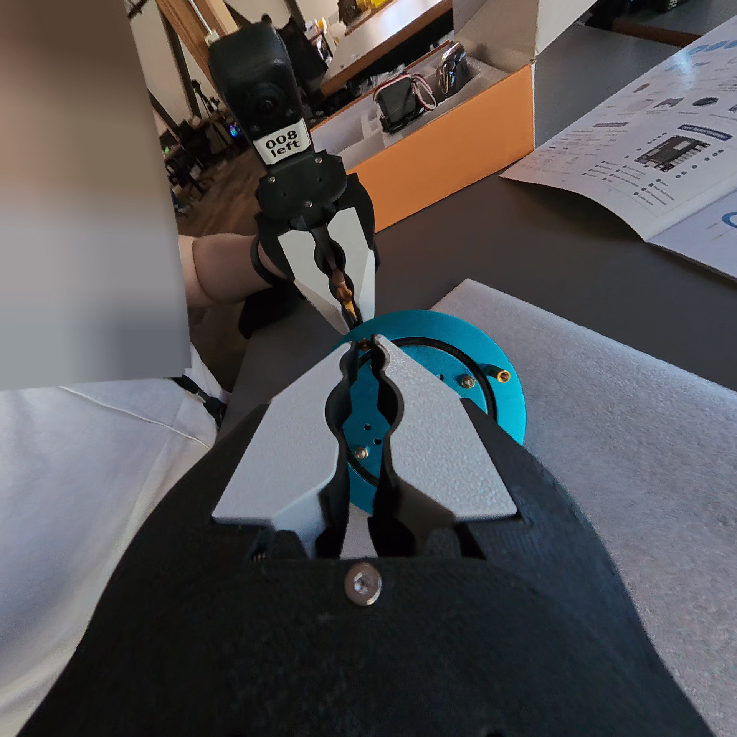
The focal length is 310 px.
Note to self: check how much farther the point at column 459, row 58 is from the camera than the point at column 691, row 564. 28.4cm
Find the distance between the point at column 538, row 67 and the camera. 50.4cm
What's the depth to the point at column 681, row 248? 21.5cm
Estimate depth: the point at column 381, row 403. 10.8cm
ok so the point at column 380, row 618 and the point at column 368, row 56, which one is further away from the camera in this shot the point at column 368, row 56
